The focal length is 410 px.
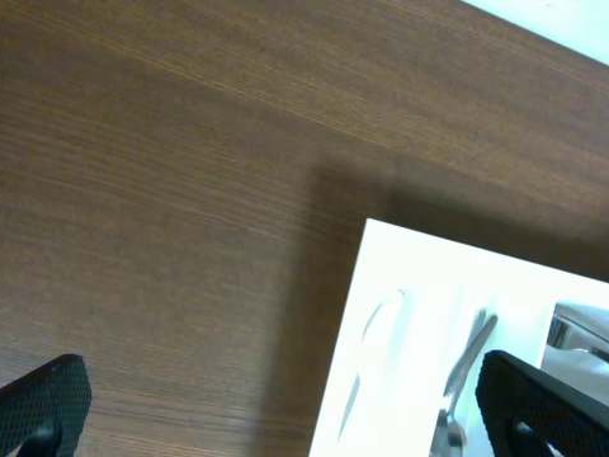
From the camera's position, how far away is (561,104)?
1.327 ft

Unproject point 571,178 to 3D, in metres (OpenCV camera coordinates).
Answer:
(0.260, -0.049, 0.409)

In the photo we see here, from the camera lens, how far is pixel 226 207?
32.8 cm

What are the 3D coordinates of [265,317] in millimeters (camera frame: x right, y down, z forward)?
(-32, 73, 337)

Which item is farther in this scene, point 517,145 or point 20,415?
point 517,145

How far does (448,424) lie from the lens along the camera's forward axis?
375 millimetres

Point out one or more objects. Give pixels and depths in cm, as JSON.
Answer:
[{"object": "container", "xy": [426, 248], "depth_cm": 31.6}]

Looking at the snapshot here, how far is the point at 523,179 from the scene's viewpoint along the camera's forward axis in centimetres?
39.5

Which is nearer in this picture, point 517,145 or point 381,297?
point 381,297

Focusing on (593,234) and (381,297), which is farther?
(593,234)

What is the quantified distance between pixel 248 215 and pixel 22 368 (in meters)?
0.20

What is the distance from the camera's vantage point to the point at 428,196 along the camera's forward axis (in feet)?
1.22

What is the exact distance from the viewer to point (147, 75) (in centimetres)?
31.2

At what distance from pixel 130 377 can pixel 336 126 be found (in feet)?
0.86

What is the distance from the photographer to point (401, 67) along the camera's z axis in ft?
1.19

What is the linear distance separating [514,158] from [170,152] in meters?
0.31

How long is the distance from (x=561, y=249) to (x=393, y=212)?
18.0cm

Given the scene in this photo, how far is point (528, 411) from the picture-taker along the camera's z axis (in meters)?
0.08
